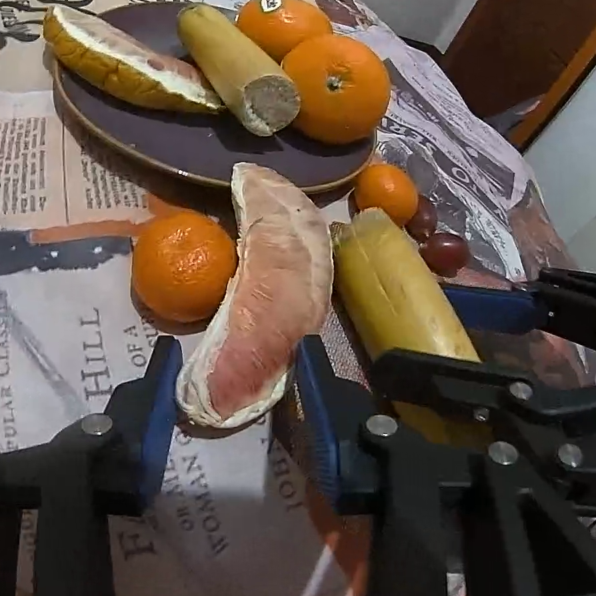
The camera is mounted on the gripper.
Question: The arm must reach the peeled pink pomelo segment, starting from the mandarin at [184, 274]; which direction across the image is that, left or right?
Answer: right

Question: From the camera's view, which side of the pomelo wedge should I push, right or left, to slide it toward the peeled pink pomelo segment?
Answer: left

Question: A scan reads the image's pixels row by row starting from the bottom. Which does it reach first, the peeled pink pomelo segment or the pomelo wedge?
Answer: the peeled pink pomelo segment

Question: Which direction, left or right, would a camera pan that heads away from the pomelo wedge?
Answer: right

